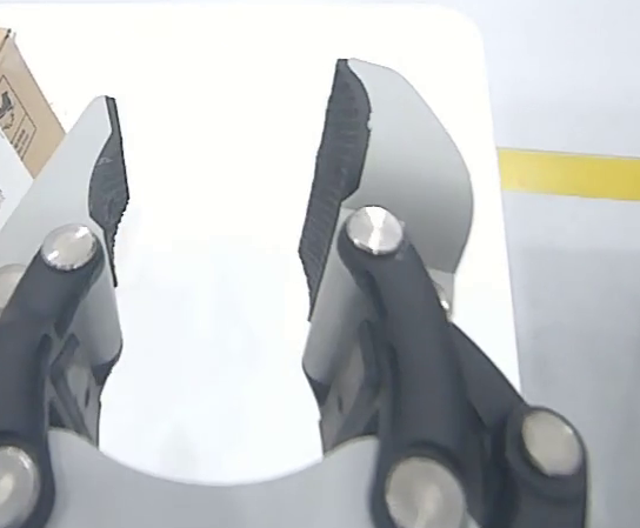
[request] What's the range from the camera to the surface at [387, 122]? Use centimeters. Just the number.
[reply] 10.0
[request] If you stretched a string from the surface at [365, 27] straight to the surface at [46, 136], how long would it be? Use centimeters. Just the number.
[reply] 30.4
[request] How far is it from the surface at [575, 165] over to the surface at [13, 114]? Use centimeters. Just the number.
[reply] 110.8
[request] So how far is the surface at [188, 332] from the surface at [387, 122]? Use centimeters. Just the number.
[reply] 29.9
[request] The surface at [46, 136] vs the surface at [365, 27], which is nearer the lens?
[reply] surface at [46, 136]
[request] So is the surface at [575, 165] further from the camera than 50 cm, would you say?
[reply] yes
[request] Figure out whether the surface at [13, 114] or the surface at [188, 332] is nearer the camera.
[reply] surface at [13, 114]
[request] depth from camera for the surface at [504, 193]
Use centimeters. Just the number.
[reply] 114.0
